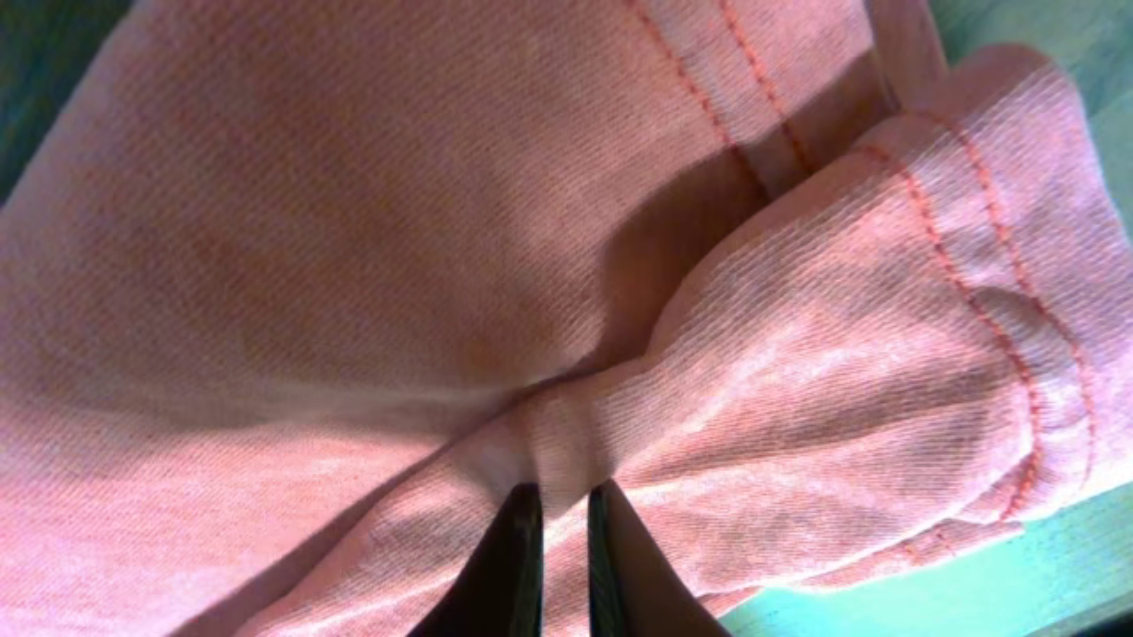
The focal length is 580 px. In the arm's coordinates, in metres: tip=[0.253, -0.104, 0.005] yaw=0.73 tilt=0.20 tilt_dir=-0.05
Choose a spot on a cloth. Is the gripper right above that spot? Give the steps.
Cloth: at (447, 250)
Spot straight below the gripper: (558, 516)
Offset right in the image ≈ -0.013 m
Offset up in the image ≈ 0.047 m
Image right, in the arm's axes = (cos(yaw), sin(yaw)) = (cos(0.73), sin(0.73)) = (0.745, 0.667)
Image up, in the arm's axes = (-sin(yaw), cos(yaw)) = (-0.667, 0.745)
Move = offset right · image right + offset up · image up = -0.013 · (0.745, 0.667) + 0.047 · (-0.667, 0.745) = (-0.041, 0.026) m
Goal = tip + move = (0.253, -0.104) + (-0.041, 0.026) = (0.212, -0.078) m
Distance to move = √((-0.041)² + 0.026²) = 0.049 m
Lined up (within 0.02 m)? 0.049 ≥ 0.02, so no
